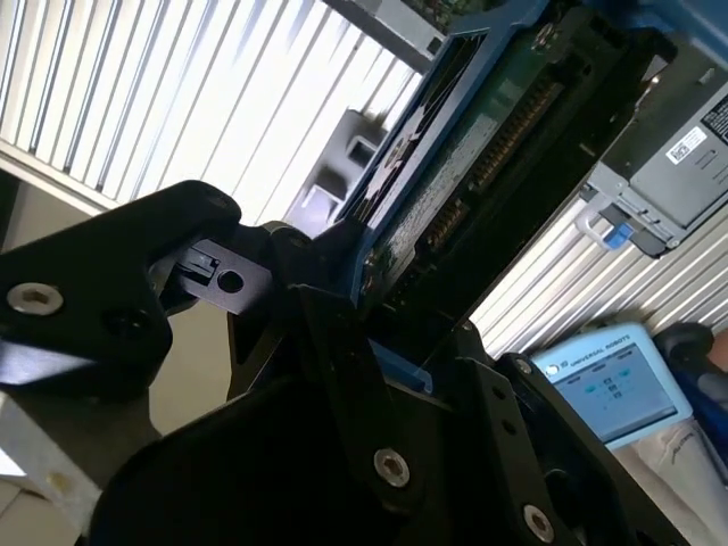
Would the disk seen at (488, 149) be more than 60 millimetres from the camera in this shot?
yes

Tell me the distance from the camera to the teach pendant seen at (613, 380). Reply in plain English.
Around 611 millimetres.

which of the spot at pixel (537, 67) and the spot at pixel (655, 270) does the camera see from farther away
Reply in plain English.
I'd go with the spot at pixel (655, 270).

